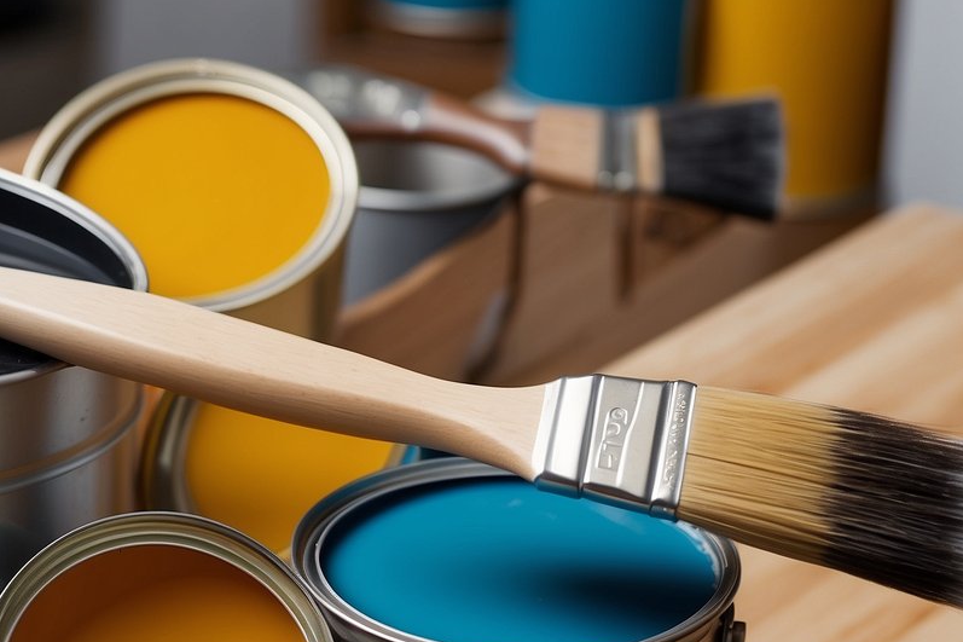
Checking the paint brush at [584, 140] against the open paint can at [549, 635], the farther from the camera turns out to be the paint brush.
